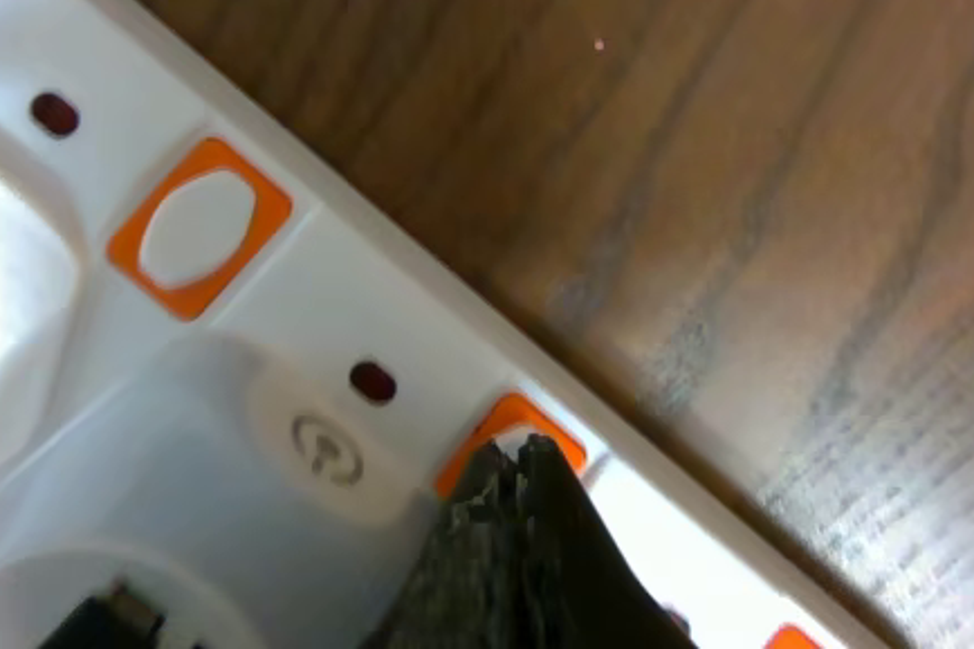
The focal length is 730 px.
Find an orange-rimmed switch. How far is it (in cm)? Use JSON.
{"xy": [214, 209], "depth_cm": 9.9}
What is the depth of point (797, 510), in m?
0.119
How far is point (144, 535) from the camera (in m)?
0.064
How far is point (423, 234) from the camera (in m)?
0.116
